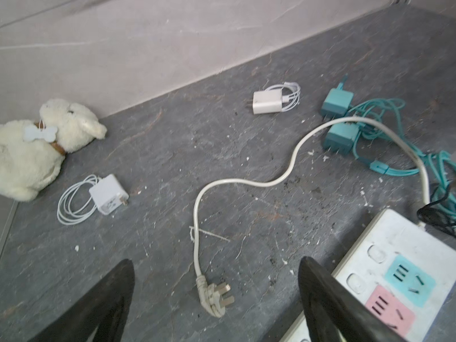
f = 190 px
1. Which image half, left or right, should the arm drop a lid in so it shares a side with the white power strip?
Right
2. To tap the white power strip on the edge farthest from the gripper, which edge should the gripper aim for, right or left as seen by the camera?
Right
